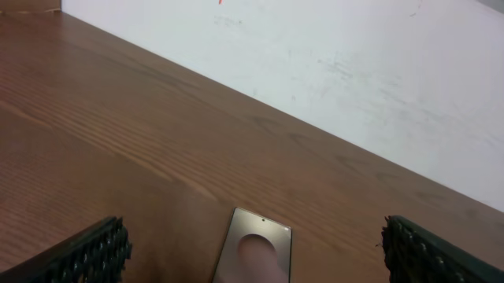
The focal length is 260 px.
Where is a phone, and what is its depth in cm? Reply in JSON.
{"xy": [254, 259], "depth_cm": 27.0}
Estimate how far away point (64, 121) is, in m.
0.32
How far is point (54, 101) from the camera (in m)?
0.34
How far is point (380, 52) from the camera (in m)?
0.52
